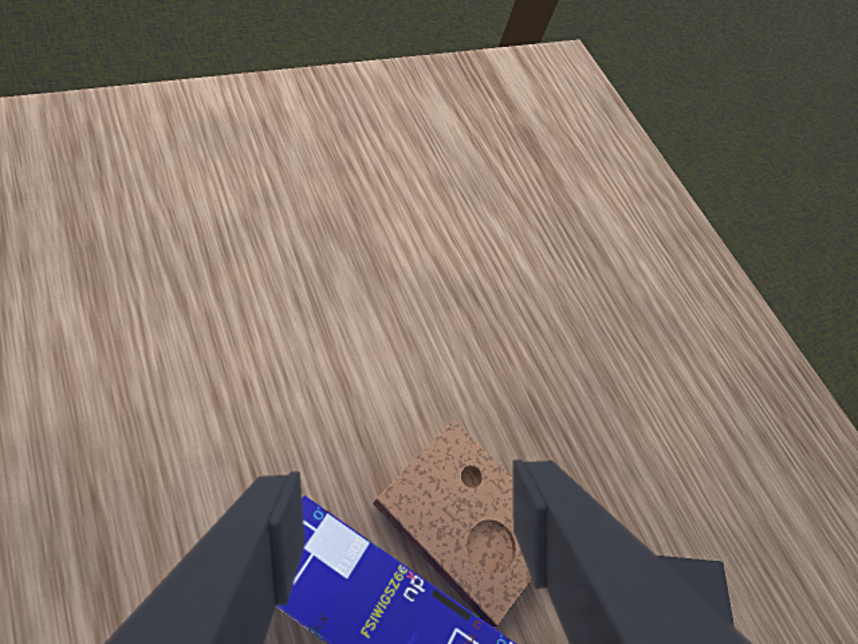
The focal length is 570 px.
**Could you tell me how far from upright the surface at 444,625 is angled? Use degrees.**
About 90 degrees.

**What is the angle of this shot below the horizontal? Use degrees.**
About 60 degrees.

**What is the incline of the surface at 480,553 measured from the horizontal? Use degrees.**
About 0 degrees.

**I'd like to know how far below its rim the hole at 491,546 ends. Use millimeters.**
About 4 millimetres.

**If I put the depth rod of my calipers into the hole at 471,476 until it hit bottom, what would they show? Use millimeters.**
About 8 millimetres.

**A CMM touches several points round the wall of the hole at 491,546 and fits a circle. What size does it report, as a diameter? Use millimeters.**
About 22 millimetres.

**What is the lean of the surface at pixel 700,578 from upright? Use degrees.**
About 90 degrees.

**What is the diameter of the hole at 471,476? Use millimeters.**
About 10 millimetres.

